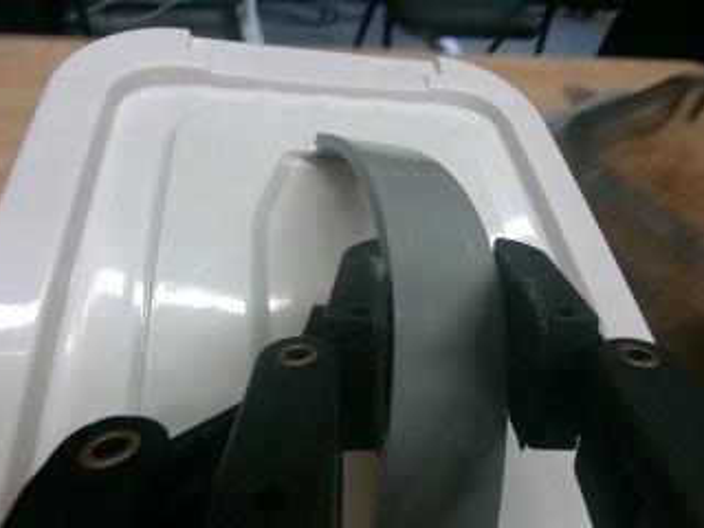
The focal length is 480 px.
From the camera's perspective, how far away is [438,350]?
0.279 ft

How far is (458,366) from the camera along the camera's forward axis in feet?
0.279

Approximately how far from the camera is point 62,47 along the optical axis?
420 millimetres

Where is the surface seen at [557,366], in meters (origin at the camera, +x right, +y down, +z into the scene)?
(0.034, 0.017, 0.075)

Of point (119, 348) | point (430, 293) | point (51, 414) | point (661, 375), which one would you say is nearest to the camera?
point (661, 375)

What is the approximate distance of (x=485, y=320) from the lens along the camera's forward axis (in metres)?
0.089

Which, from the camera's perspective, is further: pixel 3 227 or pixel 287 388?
pixel 3 227

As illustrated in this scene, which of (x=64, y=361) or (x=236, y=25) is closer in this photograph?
(x=64, y=361)

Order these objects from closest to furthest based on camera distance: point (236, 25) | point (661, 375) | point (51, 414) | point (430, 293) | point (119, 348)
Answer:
point (661, 375)
point (430, 293)
point (51, 414)
point (119, 348)
point (236, 25)

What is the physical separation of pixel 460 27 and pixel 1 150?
96.3cm

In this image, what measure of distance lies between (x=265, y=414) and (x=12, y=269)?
0.354 ft

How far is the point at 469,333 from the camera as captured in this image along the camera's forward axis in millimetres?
88

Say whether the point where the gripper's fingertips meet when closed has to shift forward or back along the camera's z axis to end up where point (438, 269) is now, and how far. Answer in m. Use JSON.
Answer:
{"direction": "back", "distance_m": 0.020}

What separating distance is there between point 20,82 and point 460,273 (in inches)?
16.44

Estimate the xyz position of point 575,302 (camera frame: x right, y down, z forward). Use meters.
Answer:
(0.038, 0.007, 0.078)

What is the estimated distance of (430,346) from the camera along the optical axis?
0.278ft

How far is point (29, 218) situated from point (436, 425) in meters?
0.133

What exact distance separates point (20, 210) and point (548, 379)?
0.152 meters

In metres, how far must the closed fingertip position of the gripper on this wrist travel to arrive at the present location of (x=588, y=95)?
0.489

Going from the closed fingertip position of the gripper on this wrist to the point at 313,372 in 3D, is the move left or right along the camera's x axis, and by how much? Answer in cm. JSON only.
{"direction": "left", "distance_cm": 2.5}

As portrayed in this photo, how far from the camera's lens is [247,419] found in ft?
0.195

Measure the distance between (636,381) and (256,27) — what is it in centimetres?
186.6

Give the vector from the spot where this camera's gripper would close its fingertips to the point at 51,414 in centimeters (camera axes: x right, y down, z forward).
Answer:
(-8.7, 2.6, 0.1)

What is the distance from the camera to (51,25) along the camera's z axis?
134.3 centimetres

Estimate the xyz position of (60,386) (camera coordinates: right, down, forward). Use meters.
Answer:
(-0.069, 0.029, 0.119)

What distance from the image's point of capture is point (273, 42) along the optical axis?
1701mm

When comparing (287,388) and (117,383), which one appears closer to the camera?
(287,388)
